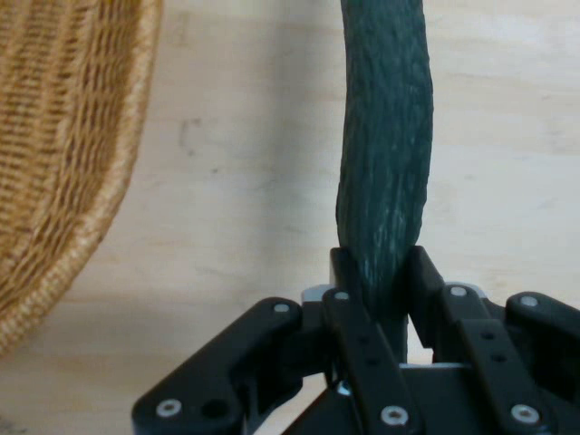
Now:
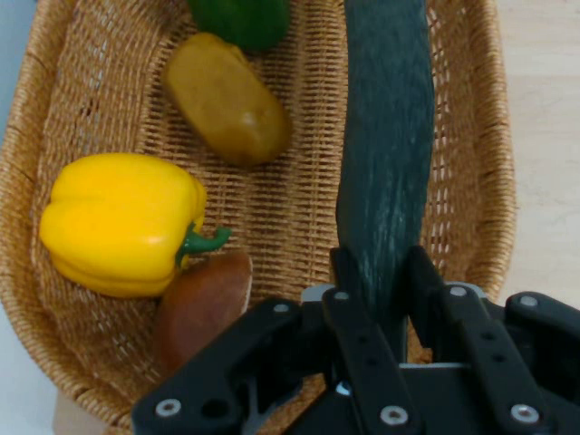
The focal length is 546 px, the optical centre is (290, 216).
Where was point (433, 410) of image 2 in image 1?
on the gripper
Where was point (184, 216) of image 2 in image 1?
out of view
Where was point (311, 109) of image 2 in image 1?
out of view
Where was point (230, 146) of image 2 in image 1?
out of view
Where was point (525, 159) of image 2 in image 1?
[234, 117]
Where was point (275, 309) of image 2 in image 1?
on the gripper
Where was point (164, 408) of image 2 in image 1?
on the gripper
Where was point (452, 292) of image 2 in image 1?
on the gripper
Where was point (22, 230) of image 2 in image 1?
out of view
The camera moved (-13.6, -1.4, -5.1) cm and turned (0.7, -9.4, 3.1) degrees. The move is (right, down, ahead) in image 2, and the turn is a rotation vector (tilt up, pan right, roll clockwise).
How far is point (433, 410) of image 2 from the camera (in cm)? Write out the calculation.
Match in image 1: it moves with the camera, so can't triangulate
Depth ≈ 10.4 cm
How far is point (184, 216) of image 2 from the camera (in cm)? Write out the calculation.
Match in image 1: out of view, so can't triangulate
Depth ≈ 28.1 cm
